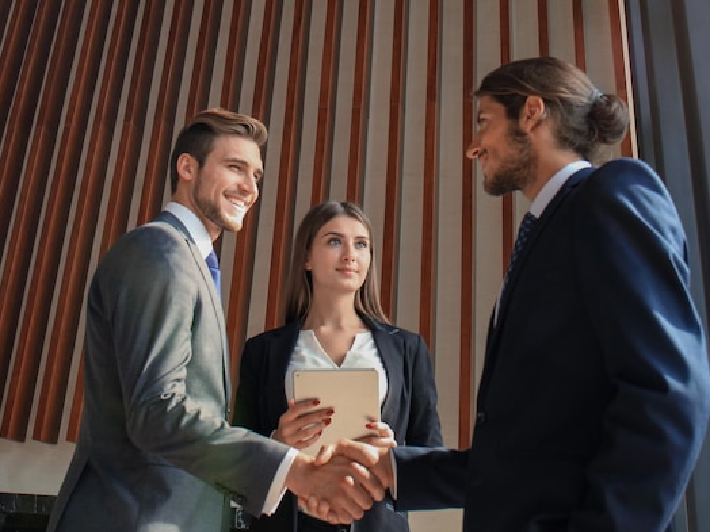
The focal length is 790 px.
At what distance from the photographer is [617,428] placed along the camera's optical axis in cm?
101

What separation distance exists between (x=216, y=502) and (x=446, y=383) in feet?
6.96

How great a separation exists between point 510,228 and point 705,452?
1578 mm

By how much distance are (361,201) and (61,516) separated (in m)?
2.70

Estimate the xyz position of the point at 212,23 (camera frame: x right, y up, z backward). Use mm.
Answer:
(-809, 1373, -4513)

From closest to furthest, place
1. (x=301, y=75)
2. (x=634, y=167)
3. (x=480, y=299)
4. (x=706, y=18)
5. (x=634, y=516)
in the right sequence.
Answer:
(x=634, y=516) → (x=634, y=167) → (x=706, y=18) → (x=480, y=299) → (x=301, y=75)

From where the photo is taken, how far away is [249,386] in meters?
2.09

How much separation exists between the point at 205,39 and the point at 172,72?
0.85ft

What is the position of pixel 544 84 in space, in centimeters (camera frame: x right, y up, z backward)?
(36, 35, -152)

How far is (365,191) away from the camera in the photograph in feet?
13.0

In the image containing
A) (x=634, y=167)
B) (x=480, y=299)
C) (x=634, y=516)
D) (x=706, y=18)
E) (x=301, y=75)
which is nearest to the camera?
(x=634, y=516)

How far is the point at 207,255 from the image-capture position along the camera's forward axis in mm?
1803

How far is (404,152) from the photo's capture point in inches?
157

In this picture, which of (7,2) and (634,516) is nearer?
(634,516)

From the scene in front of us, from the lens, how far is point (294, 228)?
4.02m

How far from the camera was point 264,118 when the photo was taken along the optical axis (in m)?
4.24

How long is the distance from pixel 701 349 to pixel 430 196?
2797mm

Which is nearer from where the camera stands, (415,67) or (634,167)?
(634,167)

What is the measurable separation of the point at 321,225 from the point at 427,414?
651 millimetres

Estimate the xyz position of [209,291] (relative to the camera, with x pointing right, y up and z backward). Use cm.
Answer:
(-30, -5, -163)

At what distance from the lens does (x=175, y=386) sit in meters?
1.45

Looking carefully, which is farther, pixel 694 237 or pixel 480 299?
pixel 480 299

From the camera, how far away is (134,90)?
14.6 ft
